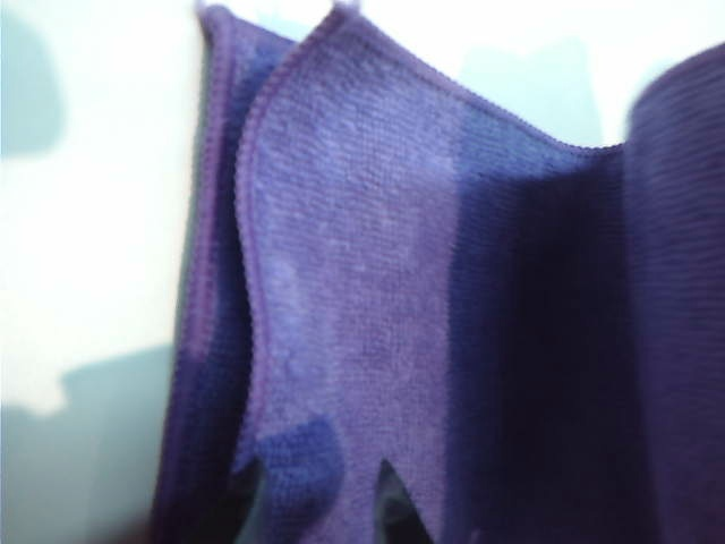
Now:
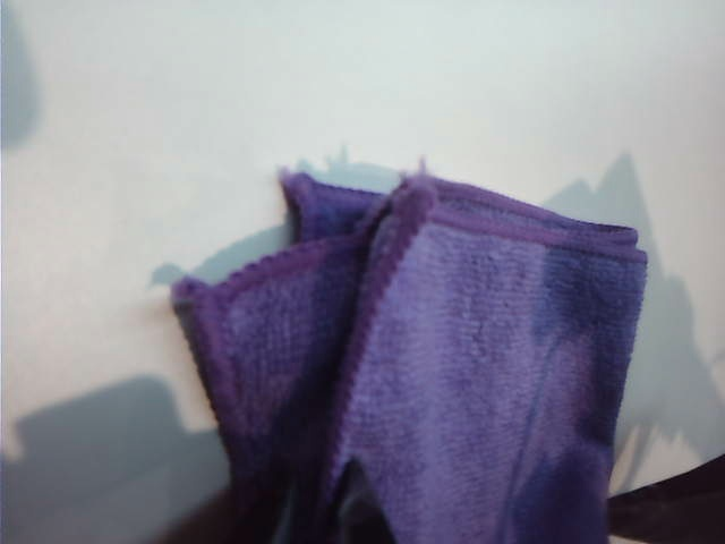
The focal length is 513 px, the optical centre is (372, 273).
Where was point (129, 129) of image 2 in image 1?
out of view
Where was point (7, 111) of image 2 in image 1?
out of view
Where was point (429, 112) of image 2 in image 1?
out of view
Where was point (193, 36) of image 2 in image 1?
out of view
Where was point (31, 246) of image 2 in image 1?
out of view
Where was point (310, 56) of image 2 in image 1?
out of view
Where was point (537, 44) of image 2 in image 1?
out of view
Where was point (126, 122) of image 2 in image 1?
out of view
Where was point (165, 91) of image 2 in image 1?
out of view
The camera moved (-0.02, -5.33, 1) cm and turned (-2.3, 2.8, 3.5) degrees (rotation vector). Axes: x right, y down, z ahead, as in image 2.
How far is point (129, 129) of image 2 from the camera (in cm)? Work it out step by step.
Same point in image 1: out of view, so can't triangulate
Depth: about 9.3 cm
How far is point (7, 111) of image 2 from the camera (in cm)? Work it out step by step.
Same point in image 1: out of view, so can't triangulate
Depth: about 8.1 cm
